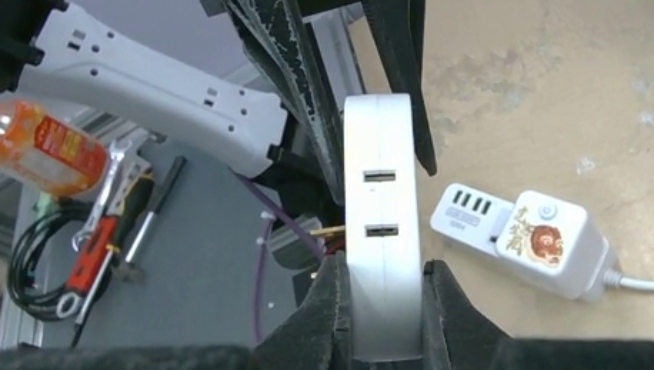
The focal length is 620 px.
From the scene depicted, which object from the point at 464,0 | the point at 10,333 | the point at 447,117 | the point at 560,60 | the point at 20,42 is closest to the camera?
the point at 20,42

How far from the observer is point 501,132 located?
59.3 cm

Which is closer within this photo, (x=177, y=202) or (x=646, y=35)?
(x=646, y=35)

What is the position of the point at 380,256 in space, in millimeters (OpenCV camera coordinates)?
(11, 14, 124)

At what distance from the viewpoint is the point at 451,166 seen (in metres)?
0.611

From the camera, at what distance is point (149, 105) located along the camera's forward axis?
48.9cm

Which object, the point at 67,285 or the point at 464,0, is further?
the point at 67,285

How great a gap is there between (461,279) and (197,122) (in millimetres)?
266

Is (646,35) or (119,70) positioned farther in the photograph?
(646,35)

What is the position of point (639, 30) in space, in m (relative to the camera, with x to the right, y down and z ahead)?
(0.298, -0.146, 0.551)

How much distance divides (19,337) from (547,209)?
71.2 centimetres

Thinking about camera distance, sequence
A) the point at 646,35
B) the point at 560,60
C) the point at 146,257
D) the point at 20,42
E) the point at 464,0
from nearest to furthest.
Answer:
the point at 20,42 < the point at 646,35 < the point at 560,60 < the point at 464,0 < the point at 146,257

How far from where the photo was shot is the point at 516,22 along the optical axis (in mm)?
638

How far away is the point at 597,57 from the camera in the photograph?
565 millimetres

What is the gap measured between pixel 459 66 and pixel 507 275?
24.2cm

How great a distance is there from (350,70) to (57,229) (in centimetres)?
45.9

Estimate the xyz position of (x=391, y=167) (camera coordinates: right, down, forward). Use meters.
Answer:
(0.015, -0.004, 0.141)

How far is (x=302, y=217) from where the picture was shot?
60.7cm

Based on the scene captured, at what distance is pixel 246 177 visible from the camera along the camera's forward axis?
0.556m

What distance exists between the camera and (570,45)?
0.589 metres

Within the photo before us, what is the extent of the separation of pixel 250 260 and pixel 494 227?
286 millimetres

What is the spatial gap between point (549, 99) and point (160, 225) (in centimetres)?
49.4

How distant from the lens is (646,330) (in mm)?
451
